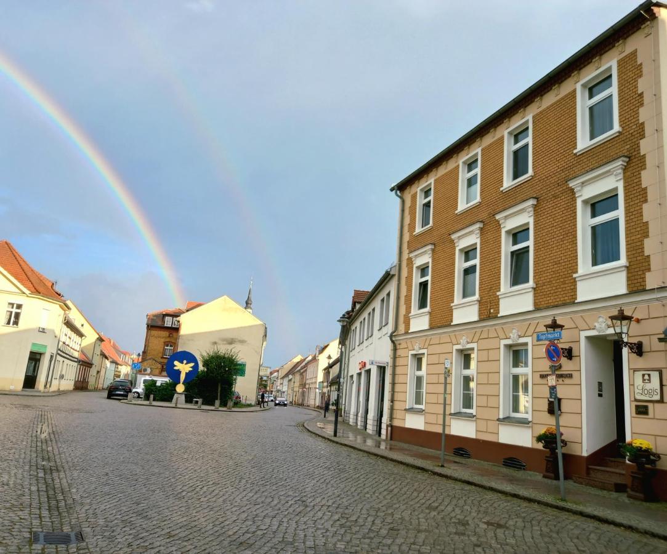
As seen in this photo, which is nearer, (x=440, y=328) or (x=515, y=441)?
(x=515, y=441)

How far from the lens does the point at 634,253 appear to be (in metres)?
10.9

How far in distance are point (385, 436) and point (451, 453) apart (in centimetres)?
472

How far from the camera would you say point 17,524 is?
584 cm

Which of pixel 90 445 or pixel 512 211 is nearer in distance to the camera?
pixel 90 445

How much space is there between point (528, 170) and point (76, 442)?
13.8m

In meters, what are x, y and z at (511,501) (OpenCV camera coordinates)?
(3.08, 3.88, 9.22)

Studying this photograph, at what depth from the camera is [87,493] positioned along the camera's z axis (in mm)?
7684

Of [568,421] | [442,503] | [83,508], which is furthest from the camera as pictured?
[568,421]

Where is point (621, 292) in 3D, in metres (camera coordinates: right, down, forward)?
(5.97, 0.33, 11.06)

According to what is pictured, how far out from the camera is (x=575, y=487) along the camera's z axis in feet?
35.8

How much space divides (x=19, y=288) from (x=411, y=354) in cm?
3661

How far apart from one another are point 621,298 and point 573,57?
646 cm

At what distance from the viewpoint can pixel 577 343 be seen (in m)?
11.9

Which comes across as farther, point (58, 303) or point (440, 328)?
point (58, 303)

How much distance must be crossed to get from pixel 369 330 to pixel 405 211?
9376 millimetres

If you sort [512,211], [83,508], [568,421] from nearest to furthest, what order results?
1. [83,508]
2. [568,421]
3. [512,211]

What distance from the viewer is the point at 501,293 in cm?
1482

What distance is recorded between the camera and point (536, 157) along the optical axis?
1454cm

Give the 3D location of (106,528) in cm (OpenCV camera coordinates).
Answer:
(-255, 282, 599)

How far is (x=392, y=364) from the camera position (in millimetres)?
20500

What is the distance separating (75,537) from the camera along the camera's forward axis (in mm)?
5637

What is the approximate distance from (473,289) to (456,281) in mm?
752
